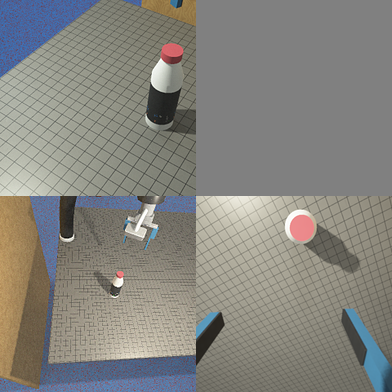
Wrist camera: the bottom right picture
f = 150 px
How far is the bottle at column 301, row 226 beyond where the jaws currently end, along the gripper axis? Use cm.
11.7 centimeters
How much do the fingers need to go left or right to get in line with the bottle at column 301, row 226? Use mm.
right by 15 millimeters
